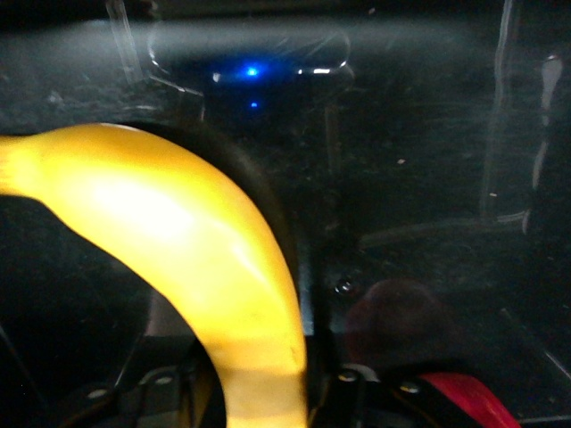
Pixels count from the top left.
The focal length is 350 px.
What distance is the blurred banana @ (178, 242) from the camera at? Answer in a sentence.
The blurred banana @ (178, 242) sits about 9.9 cm away.
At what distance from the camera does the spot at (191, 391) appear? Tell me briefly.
Depth: 12.0 cm.
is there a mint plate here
No
